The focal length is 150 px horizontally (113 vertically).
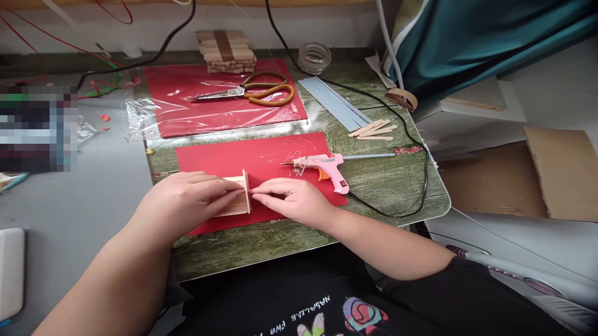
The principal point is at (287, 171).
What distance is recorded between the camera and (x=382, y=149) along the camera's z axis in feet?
1.117

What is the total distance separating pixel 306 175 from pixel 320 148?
86mm

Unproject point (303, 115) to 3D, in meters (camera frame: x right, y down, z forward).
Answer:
(0.035, -0.164, 0.325)

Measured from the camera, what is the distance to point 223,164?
0.281 m

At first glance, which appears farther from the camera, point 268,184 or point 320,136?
point 320,136

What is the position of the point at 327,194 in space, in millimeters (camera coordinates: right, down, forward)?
(80, 62, 301)

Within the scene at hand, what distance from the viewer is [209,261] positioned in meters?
0.252

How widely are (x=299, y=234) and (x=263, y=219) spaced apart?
7.9cm

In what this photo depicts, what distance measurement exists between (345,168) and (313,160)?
8.4cm

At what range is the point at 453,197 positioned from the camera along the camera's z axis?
73.0 centimetres

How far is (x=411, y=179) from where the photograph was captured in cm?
33.6

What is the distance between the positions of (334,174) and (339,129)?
0.146 metres

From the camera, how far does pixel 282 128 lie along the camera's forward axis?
313 millimetres

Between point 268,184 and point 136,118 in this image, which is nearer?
point 268,184

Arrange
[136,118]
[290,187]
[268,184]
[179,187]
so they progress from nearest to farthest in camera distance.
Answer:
[179,187], [290,187], [268,184], [136,118]

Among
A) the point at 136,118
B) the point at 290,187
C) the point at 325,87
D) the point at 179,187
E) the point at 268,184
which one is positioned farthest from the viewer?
the point at 325,87

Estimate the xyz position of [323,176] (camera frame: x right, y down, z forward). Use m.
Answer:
(0.071, 0.012, 0.293)

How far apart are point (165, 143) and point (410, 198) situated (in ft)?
1.747

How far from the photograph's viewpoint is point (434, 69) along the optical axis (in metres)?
0.363

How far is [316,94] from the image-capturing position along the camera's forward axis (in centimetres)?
34.4

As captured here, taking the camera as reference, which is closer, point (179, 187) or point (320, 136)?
point (179, 187)

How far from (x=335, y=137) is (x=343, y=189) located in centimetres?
15.3

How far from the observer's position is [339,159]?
0.294 m
